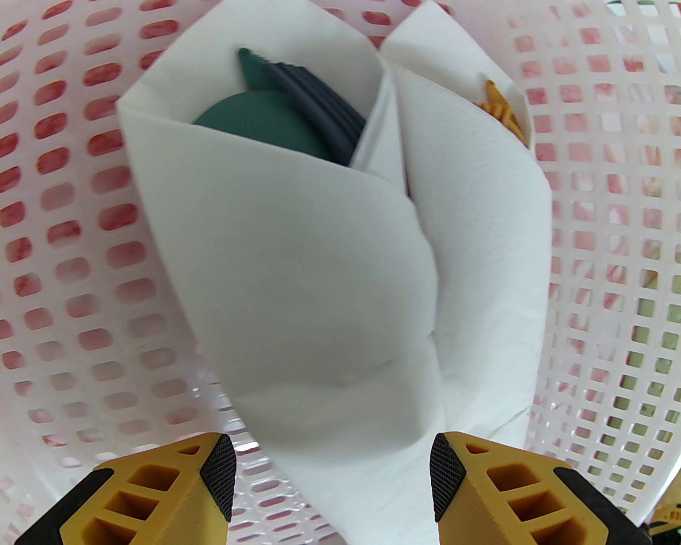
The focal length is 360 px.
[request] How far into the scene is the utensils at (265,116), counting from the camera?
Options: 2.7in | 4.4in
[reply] 2.7in
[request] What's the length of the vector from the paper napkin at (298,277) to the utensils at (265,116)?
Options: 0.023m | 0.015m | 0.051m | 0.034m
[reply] 0.034m
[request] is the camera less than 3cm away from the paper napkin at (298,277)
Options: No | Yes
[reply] No
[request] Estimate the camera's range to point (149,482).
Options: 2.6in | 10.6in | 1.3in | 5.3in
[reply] 2.6in
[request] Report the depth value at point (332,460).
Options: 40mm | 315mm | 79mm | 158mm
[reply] 79mm
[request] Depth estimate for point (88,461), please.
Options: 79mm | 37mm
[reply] 79mm
